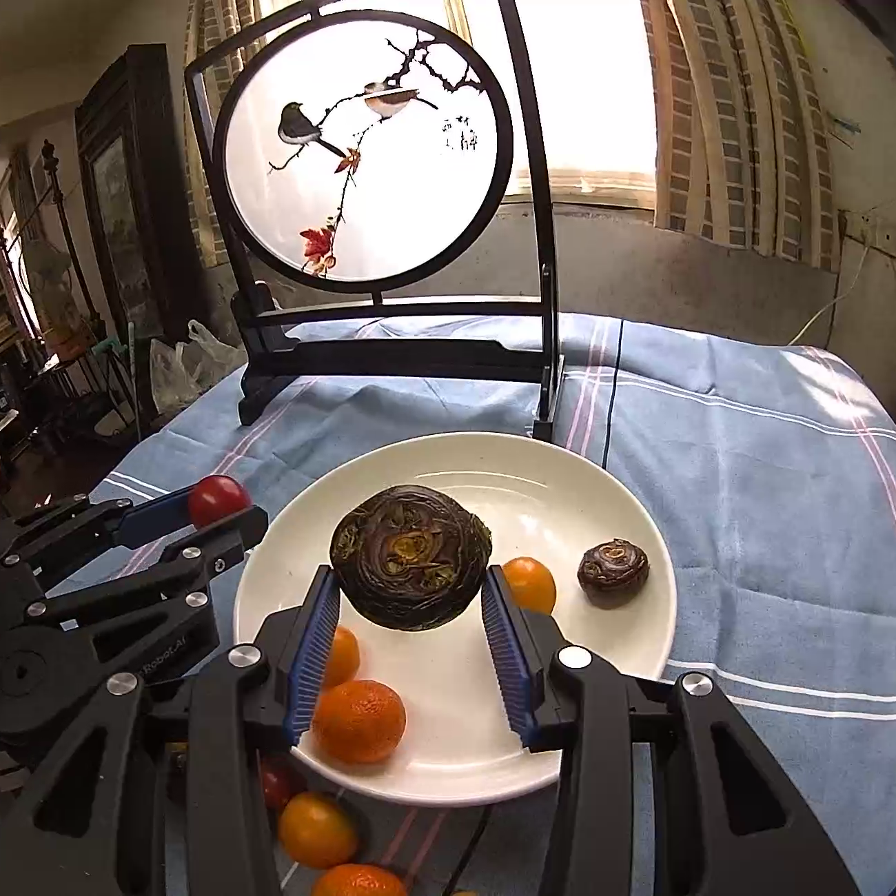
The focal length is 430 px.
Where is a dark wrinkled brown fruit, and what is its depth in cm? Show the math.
Location: (409, 554)
Edges: (354, 509), (466, 607)
Span in the image = sqrt((466 - 354)^2 + (607 - 509)^2) = 149 px
Actual span: about 4.1 cm
Depth = focal length * actual span / span in the image = 430 * 4.1 / 149 = 11.8 cm
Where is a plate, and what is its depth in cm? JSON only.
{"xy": [546, 482], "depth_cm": 29.2}
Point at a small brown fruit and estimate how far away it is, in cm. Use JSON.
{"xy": [613, 564], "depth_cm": 21.3}
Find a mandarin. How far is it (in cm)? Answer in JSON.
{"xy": [359, 719], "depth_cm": 16.2}
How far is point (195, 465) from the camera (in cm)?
42.0
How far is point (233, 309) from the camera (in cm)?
44.2
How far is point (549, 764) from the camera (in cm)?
14.4
